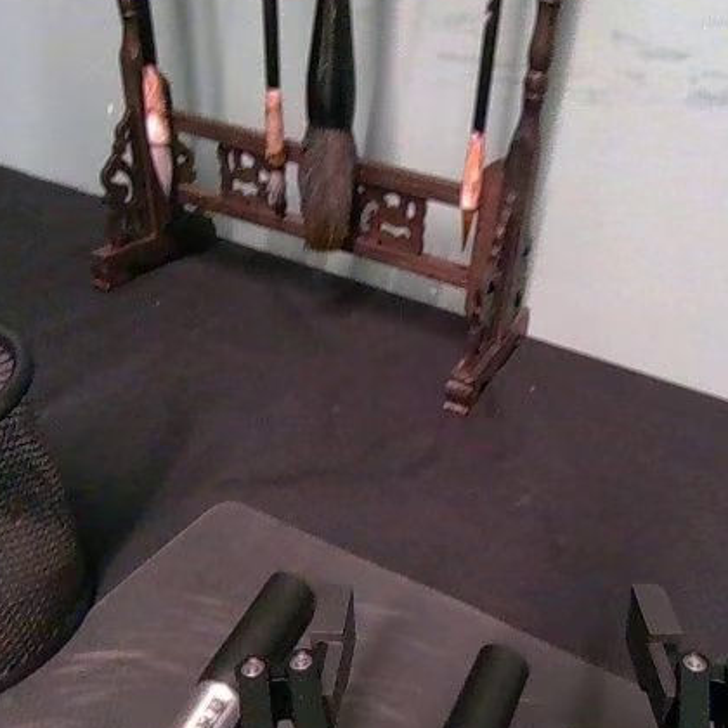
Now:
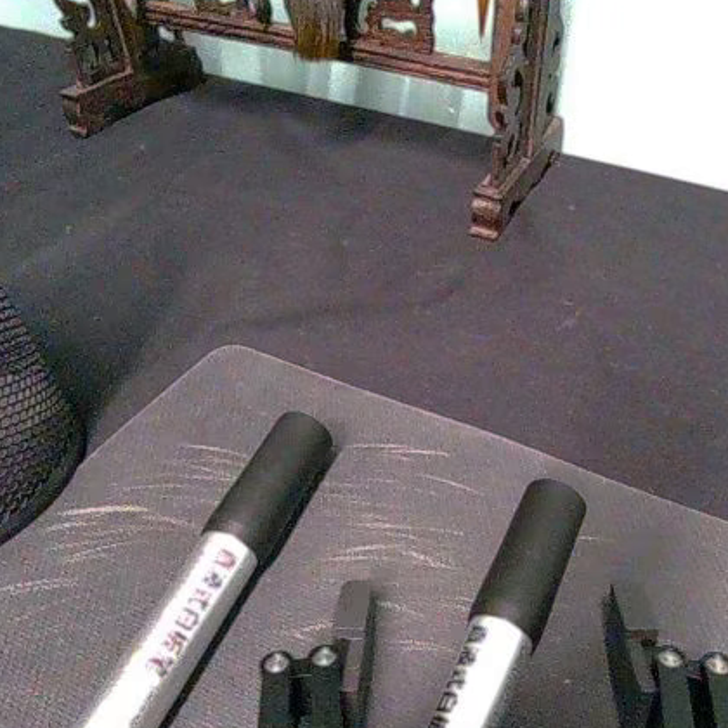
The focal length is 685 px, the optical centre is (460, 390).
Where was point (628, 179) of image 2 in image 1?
[581, 364]
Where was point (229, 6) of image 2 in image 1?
[250, 197]
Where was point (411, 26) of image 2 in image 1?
[404, 232]
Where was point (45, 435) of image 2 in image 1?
[63, 582]
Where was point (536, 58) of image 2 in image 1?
[508, 269]
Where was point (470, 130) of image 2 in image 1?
[447, 310]
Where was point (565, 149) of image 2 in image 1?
[530, 333]
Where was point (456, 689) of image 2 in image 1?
out of view
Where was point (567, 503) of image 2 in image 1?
[515, 669]
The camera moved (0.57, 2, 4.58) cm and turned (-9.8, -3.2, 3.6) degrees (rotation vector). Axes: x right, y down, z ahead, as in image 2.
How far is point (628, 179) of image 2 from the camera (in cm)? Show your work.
Same point in image 1: (581, 364)
Lens distortion: small
Without the rotation = (581, 364) rotated by (9.8, 3.2, -3.6) degrees = (618, 235)
Shift in y = 235 - 179 = 56 px
Pixels from centre = 235 - 390 = -155 px
Depth = (focal length × move down - pixels from centre × move ahead) / shift = (685 × 2 - (-155) × 4.58) / 56 = (1370 - (-709.9)) / 56 = 2079.9 / 56 = 37.1 cm
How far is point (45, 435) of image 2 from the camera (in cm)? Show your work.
Same point in image 1: (63, 582)
Lens distortion: small
Without the rotation = (63, 582) rotated by (9.8, 3.2, -3.6) degrees = (133, 478)
Shift in x = 133 - 45 = 88 px
Pixels from centre = 133 - 460 = -327 px
Depth = (focal length × move right - pixels from centre × move ahead) / shift = (685 × 0.57 - (-327) × 4.58) / 88 = (390.45 - (-1497.66)) / 88 = 1888.11 / 88 = 21.5 cm
